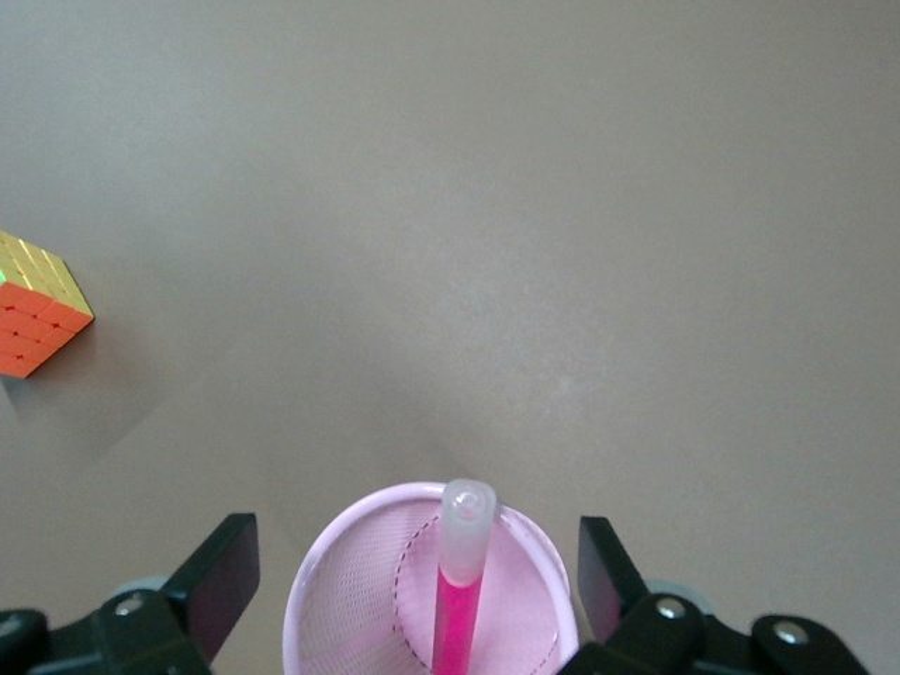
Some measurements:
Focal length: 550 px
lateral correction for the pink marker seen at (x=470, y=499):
15 mm right
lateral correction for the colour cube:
230 mm left
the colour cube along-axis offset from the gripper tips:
160 mm
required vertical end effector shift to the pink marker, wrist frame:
18 mm up
